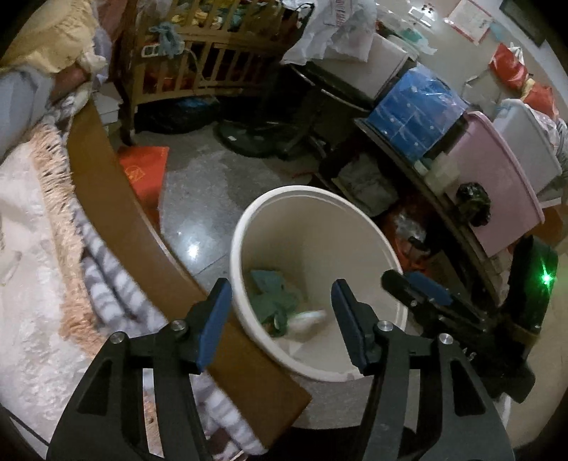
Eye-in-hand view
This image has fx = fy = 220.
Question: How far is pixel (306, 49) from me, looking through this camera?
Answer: About 62.1 cm.

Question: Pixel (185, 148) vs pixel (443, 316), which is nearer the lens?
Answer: Pixel (443, 316).

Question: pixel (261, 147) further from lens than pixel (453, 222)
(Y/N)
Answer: Y.

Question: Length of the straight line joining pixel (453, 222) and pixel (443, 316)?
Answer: About 81.1 cm.

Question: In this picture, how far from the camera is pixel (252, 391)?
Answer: About 14.4 cm.

